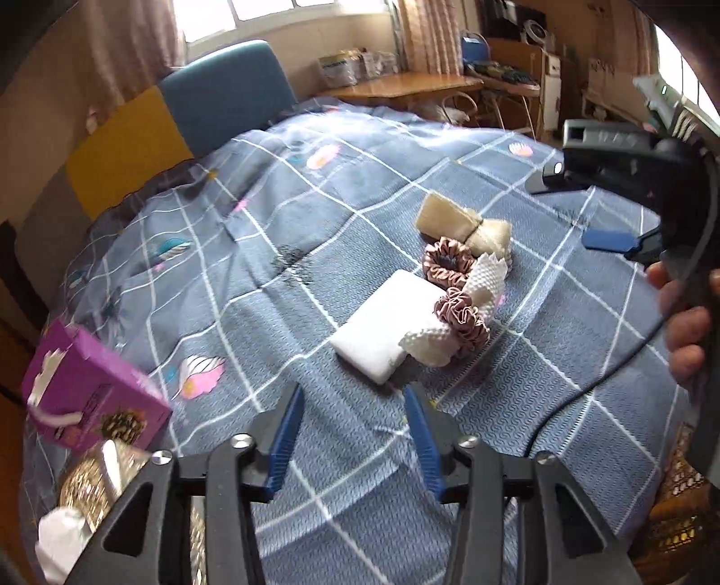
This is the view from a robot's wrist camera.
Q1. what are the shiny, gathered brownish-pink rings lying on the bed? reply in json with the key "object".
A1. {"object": "scrunchies"}

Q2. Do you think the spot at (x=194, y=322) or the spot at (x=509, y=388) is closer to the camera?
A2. The spot at (x=509, y=388) is closest.

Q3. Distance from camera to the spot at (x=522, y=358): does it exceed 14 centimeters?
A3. Yes.

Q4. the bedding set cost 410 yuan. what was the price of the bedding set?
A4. the bedding set cost 410 yuan.

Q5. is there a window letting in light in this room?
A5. yes, bright light is coming in through a window.

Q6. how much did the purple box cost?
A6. i can't tell what the purple box cost from a photo.

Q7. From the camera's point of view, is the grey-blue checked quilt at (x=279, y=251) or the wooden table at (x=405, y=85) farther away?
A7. That would be the wooden table.

